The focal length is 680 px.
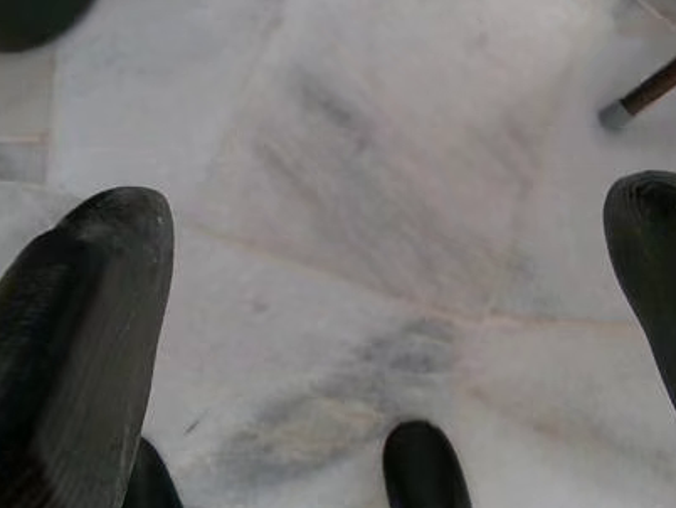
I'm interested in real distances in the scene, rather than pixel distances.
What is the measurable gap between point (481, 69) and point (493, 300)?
0.24 m

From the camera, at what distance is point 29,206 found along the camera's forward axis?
74.3cm

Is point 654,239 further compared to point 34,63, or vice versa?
point 34,63

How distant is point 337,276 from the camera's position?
27.11 inches

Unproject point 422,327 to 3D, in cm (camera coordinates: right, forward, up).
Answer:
(8.3, 67.4, -7.1)

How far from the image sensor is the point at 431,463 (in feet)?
2.08

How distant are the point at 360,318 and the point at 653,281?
59.3 cm

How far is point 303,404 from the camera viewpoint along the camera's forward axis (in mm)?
673

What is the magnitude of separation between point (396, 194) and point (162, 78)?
11.58 inches

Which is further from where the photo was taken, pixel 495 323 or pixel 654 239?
pixel 495 323

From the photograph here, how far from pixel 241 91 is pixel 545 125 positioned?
32.4 centimetres

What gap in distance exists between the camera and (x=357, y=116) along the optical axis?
0.71 metres

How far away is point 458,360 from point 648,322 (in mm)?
584

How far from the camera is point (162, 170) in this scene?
725mm

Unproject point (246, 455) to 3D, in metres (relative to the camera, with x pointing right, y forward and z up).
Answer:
(-0.090, 0.672, -0.195)

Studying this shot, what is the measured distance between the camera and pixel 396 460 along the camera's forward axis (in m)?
0.64

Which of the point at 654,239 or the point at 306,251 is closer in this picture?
the point at 654,239

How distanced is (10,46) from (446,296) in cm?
57.6

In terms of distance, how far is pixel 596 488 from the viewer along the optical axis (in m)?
0.64

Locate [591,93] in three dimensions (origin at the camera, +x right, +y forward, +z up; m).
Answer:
(0.260, 0.690, 0.166)

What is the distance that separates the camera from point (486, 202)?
0.69 metres
